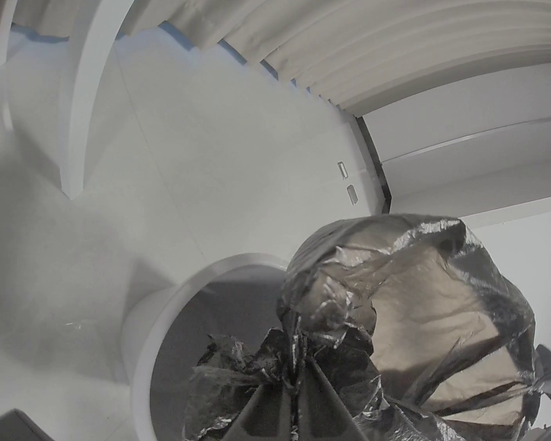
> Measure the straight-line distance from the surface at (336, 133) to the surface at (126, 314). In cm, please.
I get 155.7 centimetres.
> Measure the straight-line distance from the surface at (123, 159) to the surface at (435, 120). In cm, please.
I get 283.6 centimetres.
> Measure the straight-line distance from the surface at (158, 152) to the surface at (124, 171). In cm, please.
I get 8.6 centimetres.
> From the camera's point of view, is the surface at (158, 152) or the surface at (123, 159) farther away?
The surface at (158, 152) lies farther out.
